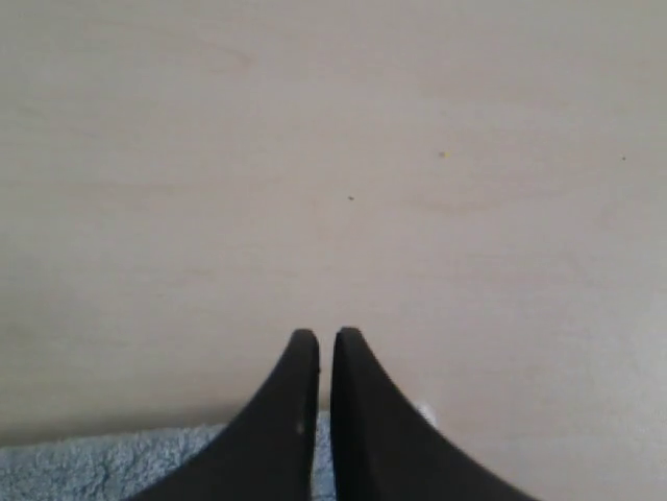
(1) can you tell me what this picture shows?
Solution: a pale wood-look surface with a few tiny specks on it, a fuzzy blue-grey cloth at the bottom left, and two dark gripper fingers poking in from the bottom.
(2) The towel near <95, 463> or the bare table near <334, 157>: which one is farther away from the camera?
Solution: The bare table.
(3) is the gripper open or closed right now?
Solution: almost fully closed
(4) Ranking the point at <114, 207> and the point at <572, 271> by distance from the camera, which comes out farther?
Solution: The point at <572, 271>.
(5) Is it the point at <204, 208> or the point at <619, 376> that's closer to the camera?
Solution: The point at <204, 208>.
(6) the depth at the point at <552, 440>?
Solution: 17.4 cm.
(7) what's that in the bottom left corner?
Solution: a fuzzy blue-grey cloth, like a towel
